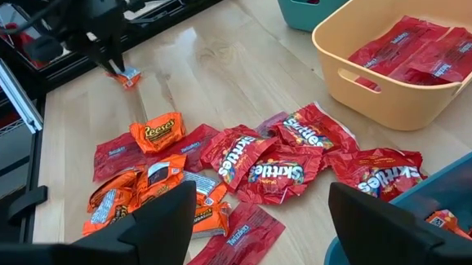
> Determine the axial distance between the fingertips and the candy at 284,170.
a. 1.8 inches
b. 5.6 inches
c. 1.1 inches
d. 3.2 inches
b
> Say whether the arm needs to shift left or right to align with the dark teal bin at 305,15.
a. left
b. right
b
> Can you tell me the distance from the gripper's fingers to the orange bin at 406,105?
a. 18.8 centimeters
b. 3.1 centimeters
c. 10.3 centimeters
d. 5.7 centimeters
a
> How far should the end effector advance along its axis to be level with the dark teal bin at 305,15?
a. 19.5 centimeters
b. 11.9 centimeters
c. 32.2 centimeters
c
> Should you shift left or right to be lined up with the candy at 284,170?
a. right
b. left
a
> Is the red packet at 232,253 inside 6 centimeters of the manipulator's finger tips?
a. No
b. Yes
a
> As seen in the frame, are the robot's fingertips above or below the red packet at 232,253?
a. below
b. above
b
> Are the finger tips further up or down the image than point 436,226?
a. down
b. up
b
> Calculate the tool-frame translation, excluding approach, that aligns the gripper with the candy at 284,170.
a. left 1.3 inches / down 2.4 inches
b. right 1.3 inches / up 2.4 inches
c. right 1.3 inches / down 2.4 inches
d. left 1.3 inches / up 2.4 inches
c
